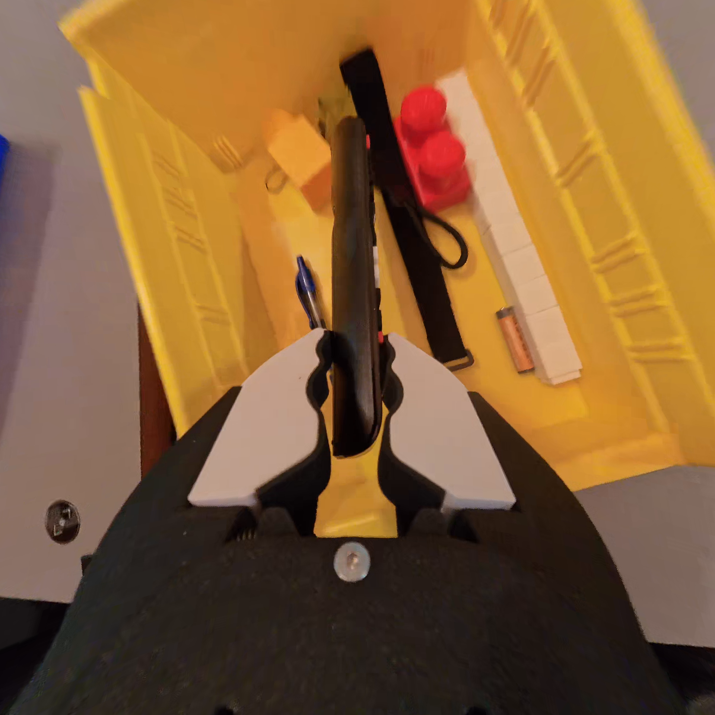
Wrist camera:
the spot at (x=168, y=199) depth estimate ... 0.167 m
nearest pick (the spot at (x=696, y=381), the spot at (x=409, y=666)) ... the spot at (x=409, y=666)
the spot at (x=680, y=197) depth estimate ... 0.104 m
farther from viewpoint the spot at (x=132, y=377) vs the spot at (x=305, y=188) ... the spot at (x=132, y=377)
